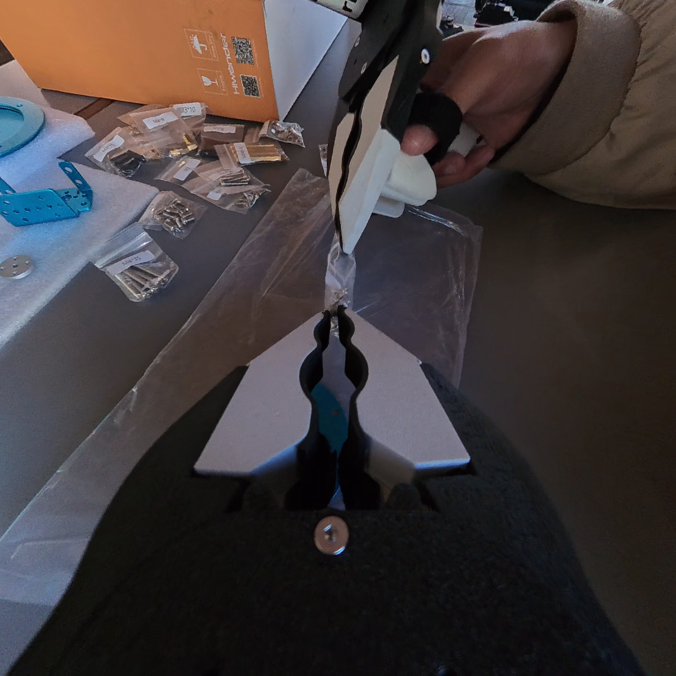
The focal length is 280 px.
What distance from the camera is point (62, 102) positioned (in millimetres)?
309

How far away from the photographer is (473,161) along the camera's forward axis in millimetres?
211

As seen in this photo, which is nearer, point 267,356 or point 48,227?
point 267,356

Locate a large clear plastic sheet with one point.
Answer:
(256, 278)

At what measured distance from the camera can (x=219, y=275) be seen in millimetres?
205

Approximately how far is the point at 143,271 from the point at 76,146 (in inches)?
7.39

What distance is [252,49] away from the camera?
0.799ft

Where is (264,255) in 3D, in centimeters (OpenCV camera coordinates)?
(-5.6, -6.2, 21.5)

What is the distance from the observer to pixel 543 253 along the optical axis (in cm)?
22.3

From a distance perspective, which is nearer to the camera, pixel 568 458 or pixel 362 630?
pixel 362 630

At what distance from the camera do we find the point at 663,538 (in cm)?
13.9

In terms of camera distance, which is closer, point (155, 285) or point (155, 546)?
point (155, 546)

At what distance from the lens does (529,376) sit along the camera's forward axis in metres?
0.176

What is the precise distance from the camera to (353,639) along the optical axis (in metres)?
0.039

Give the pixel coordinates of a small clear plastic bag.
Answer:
[340,281]

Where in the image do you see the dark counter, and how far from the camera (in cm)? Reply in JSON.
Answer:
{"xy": [567, 329], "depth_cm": 19.2}

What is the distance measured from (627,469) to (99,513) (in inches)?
10.68

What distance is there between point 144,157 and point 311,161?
0.149m

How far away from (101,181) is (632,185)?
43.9 centimetres

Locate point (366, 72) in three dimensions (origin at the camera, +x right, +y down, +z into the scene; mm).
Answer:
(17, -162, 173)
